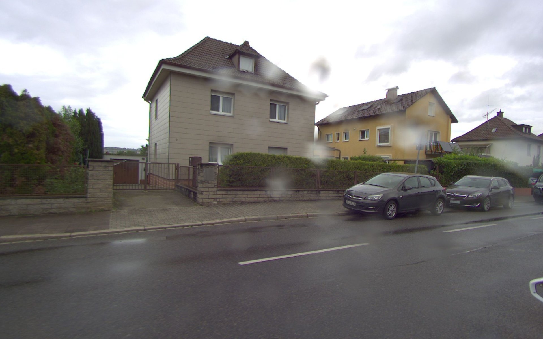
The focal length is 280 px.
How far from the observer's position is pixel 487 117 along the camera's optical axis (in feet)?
137

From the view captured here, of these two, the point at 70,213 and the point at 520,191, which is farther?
the point at 520,191

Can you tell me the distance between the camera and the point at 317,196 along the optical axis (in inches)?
484

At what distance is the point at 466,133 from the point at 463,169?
30185 mm

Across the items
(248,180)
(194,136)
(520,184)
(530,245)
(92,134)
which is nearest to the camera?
(530,245)

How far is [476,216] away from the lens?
10.1 meters

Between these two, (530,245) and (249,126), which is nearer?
(530,245)

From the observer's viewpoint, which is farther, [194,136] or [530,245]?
[194,136]

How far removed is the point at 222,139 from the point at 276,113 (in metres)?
4.22

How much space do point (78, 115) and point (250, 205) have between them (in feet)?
65.0

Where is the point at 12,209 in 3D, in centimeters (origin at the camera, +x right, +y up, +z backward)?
(-671, -94, -714)

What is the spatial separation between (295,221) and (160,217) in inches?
150

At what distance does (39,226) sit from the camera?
6303 mm

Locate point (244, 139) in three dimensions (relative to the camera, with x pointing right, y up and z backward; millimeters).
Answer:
(-1775, 1830, -16786)

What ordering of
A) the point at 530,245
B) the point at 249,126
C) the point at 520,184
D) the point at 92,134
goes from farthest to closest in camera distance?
the point at 520,184, the point at 92,134, the point at 249,126, the point at 530,245

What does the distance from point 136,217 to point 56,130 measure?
468 centimetres

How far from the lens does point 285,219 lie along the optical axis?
8.40 m

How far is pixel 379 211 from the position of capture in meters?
9.06

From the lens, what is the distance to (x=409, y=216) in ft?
31.7

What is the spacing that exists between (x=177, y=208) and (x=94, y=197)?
7.57ft

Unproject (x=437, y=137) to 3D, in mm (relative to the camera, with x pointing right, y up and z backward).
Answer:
(17112, 3393, -29036)

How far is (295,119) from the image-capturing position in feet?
61.1

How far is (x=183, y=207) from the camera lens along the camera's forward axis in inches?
357
